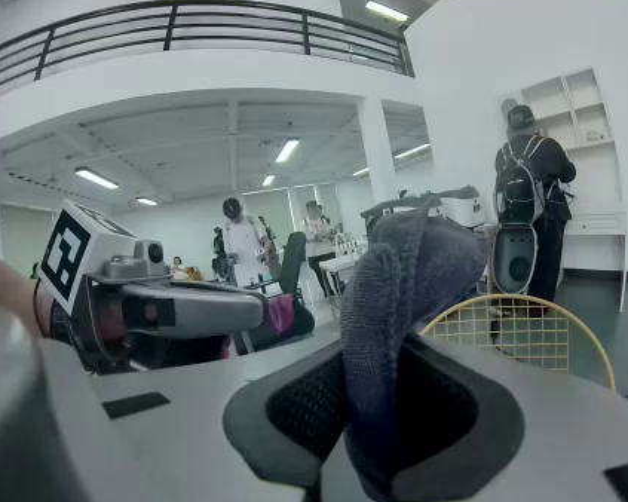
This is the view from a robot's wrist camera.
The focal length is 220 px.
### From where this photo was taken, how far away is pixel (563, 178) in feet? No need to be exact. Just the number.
3

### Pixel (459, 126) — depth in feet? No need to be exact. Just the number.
7

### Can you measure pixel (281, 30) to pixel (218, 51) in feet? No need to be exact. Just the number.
3

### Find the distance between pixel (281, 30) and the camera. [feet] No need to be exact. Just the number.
7

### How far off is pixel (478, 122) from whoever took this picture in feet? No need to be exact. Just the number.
6

